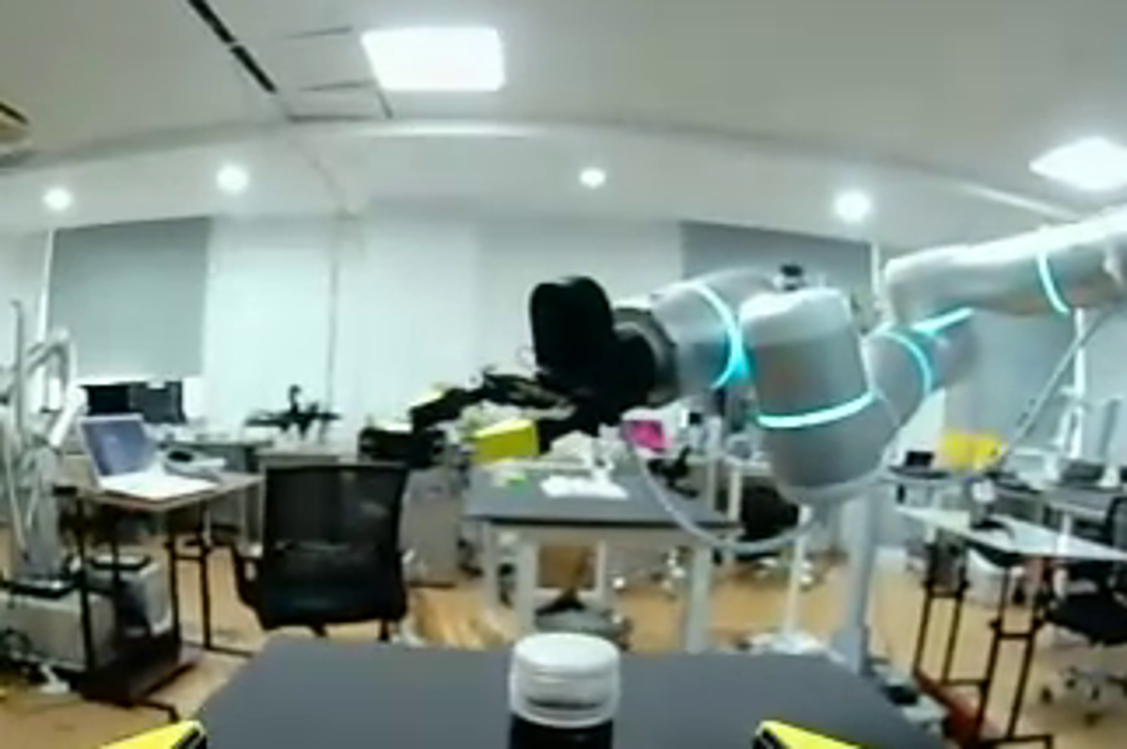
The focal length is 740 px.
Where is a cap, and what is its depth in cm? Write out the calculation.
Pixel: (561, 670)
Edges: (512, 680), (617, 680)
Size in the image = 617 − 512 = 105 px
Actual size ≈ 3.8 cm
Distance = focal length × actual size / size in the image = 740 × 3.8 / 105 = 26.8 cm
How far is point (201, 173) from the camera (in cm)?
339.8
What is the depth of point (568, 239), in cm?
411.9
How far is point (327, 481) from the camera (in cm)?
204.5
